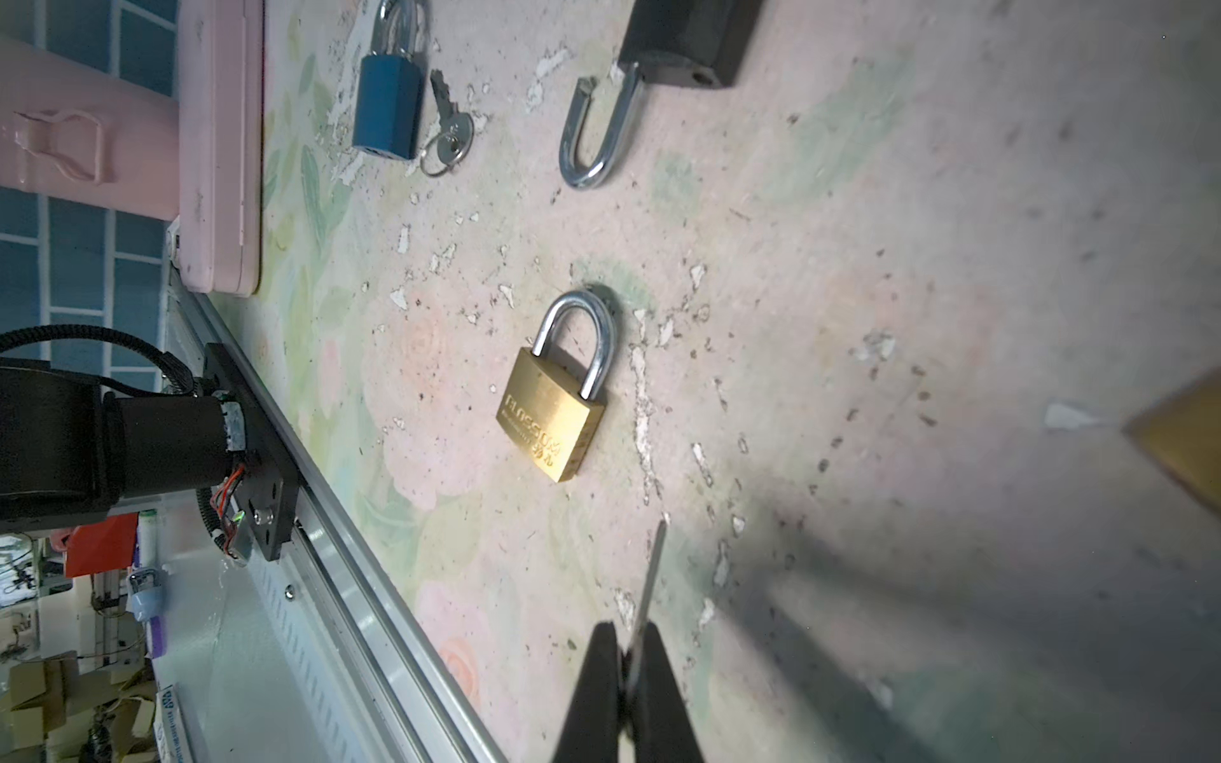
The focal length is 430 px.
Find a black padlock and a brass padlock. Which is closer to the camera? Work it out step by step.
Black padlock: pixel (684, 41), depth ≈ 10.1 cm
Brass padlock: pixel (549, 414), depth ≈ 13.3 cm
Compare the depths: 10.1 < 13.3
Closer to the camera: black padlock
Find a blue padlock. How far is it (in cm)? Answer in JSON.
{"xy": [392, 77], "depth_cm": 17.8}
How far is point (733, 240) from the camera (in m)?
0.108
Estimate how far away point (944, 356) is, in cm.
8.4
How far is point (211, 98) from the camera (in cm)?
28.0
